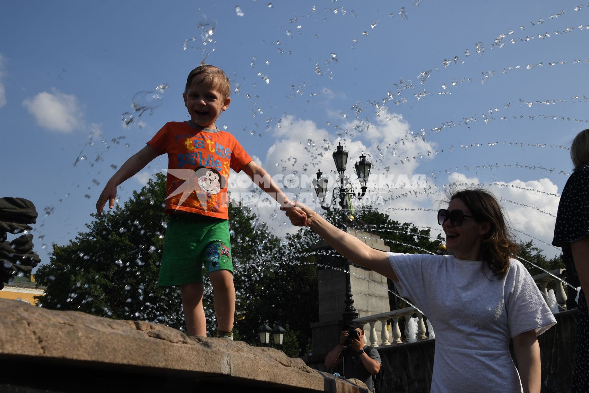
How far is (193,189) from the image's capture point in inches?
141

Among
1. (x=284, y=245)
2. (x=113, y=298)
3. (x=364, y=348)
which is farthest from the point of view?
(x=284, y=245)

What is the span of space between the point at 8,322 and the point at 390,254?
213cm

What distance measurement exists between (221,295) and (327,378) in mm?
800

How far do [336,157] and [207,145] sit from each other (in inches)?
351

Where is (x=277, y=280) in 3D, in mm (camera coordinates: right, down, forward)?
(-1207, 5828, 40330)

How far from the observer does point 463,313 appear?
107 inches

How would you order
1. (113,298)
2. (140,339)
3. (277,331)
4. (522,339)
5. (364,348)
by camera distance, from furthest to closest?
(113,298)
(277,331)
(364,348)
(522,339)
(140,339)

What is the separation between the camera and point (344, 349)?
6642 millimetres

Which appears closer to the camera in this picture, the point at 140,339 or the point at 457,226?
the point at 140,339

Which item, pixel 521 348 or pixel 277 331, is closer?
pixel 521 348

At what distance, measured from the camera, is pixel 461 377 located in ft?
8.55

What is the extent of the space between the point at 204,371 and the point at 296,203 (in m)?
1.80

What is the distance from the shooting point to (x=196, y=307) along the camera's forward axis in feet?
11.6

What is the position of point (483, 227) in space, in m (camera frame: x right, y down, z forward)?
(0.97, 0.16, 2.99)

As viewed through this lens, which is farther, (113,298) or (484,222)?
(113,298)

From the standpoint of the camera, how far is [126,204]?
30808 mm

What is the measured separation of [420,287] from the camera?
2.95 meters

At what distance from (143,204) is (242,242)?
6470 mm

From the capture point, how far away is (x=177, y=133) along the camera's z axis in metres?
3.76

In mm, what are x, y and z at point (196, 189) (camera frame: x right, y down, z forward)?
(-608, -43, 3590)

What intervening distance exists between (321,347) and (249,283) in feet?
87.8

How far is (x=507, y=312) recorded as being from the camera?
108 inches
